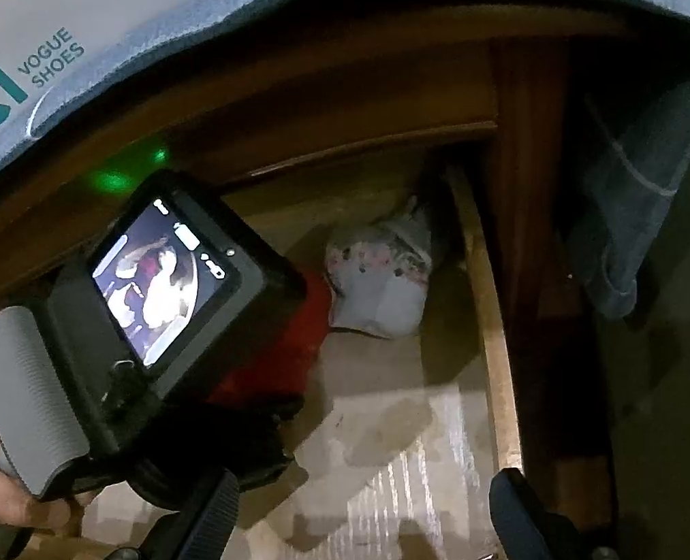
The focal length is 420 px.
Operator: Give the depth of the wooden drawer seen at (495, 337) relative to the camera. Answer in a sentence.
Robot: I'd say 17.7 centimeters.
Operator: Give the depth of the surface at (150, 276) relative to the camera. Answer in a sentence.
Robot: I'd say 13.5 centimeters.
Operator: Give the depth of the surface at (670, 127) relative to the camera. Answer in a sentence.
Robot: I'd say 8.9 centimeters.
Operator: Give the depth of the surface at (186, 379) relative to the camera. Answer in a sentence.
Robot: I'd say 12.2 centimeters.
Operator: Give the depth of the surface at (579, 253) relative to the camera. Answer in a sentence.
Robot: I'd say 19.1 centimeters.
